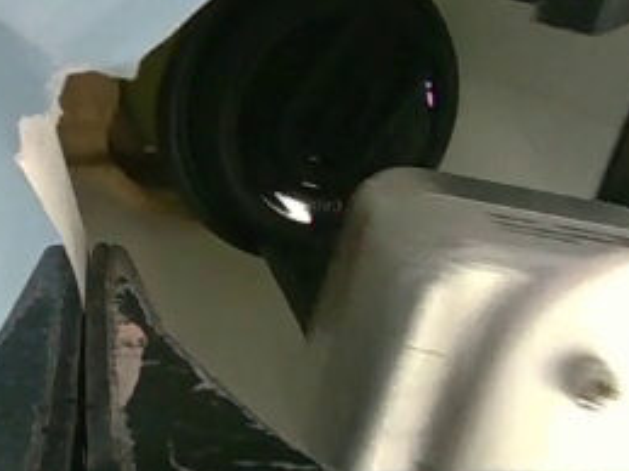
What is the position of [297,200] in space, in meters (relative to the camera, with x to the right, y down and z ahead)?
(-0.006, -0.010, 0.292)

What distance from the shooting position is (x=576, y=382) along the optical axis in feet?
0.409

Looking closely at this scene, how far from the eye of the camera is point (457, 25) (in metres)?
0.295

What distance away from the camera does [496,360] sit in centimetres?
12.3

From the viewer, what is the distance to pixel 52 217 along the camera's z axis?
137mm

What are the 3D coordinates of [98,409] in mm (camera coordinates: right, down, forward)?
(-19, 15, 90)

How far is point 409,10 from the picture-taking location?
11.30 inches

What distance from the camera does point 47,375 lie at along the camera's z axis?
95mm

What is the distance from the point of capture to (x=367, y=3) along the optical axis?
284 millimetres

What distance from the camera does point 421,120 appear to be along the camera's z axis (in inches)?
11.70

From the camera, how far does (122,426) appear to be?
85 millimetres

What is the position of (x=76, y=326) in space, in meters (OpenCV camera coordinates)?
(-0.025, 0.010, 0.110)
